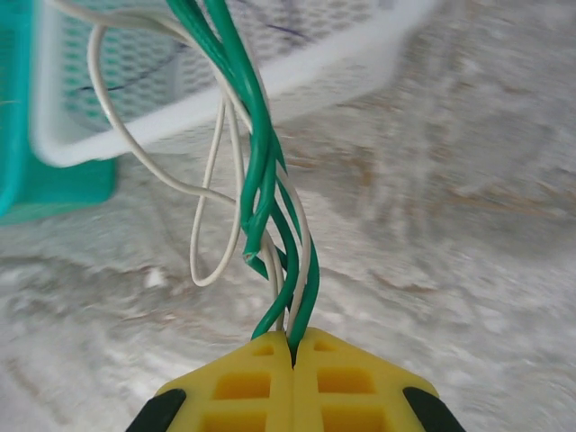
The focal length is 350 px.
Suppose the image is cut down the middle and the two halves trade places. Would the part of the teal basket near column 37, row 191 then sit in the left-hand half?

no

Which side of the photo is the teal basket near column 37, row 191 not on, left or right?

right

